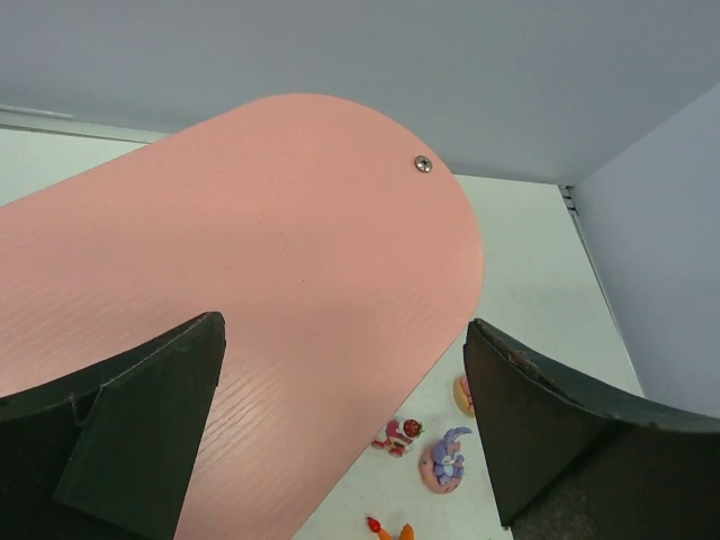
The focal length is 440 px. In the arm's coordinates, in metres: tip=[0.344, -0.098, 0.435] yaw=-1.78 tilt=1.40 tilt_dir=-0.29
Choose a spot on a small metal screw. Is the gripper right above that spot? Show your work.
Small metal screw: at (421, 164)
Spot straight below the gripper: (291, 374)
Offset right in the image ≈ 0.072 m
Offset up in the image ≈ 0.145 m
Image right, in the arm's axes = (cos(yaw), sin(yaw)) = (cos(-1.78), sin(-1.78)) = (-0.208, -0.978)
Image up, in the arm's axes = (-sin(yaw), cos(yaw)) = (0.978, -0.208)
Move = offset right * image right + offset up * image up = 0.072 * (-0.208, -0.978) + 0.145 * (0.978, -0.208) = (0.127, -0.101) m
Target = tip + move = (0.344, -0.098) + (0.127, -0.101) = (0.471, -0.199) m
Length of the move = sqrt(0.127^2 + (-0.101)^2) = 0.162 m
Lined up (within 0.02 m)? 0.162 >= 0.02, so no
